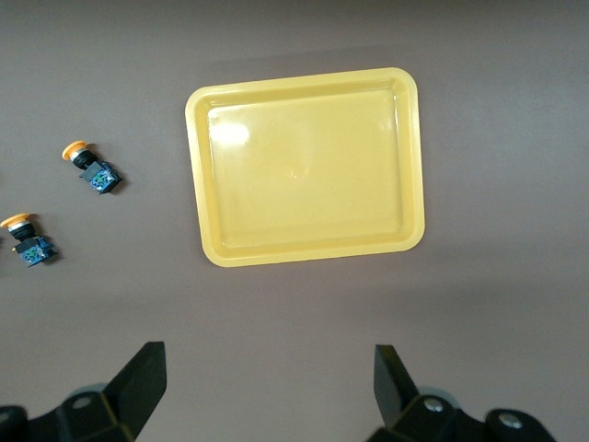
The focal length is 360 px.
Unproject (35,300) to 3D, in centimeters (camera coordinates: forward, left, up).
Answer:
(57.9, 42.9, -12.8)

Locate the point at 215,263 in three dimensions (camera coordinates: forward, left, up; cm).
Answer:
(54.3, 12.3, -6.3)

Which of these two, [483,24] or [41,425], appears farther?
[483,24]

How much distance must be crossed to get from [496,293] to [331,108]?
392mm

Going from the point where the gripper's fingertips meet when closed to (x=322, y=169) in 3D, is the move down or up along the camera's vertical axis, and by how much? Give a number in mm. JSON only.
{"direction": "up", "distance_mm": 140}

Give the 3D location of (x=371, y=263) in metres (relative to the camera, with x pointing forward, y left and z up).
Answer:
(0.563, -0.118, -0.065)

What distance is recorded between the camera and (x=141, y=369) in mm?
126

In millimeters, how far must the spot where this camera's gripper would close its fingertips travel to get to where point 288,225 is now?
397

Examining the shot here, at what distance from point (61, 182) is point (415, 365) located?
0.640 m

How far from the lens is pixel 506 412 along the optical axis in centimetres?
10.0

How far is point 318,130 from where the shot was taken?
0.538 metres

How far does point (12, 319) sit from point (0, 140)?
0.290 metres

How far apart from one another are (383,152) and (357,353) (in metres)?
0.324

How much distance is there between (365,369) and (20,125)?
66.9cm

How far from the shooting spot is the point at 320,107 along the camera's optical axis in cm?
53.3

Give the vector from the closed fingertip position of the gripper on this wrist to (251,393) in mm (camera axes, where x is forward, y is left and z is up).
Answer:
(429, 65, -227)

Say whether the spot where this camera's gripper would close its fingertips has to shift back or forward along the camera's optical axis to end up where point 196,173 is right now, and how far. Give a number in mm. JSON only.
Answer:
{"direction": "forward", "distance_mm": 361}

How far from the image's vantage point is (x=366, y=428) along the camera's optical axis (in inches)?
23.52

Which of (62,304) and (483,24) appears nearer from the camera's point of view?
(483,24)

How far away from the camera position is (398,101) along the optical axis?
52.5 cm

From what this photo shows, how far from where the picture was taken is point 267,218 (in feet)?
1.825

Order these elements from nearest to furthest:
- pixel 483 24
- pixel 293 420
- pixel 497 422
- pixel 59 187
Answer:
pixel 497 422, pixel 483 24, pixel 59 187, pixel 293 420

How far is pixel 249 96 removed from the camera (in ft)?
1.701

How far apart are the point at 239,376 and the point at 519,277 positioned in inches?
18.91

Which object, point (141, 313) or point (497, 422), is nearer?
point (497, 422)

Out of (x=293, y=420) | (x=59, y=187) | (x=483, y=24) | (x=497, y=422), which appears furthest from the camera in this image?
(x=293, y=420)

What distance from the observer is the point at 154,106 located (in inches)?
21.22
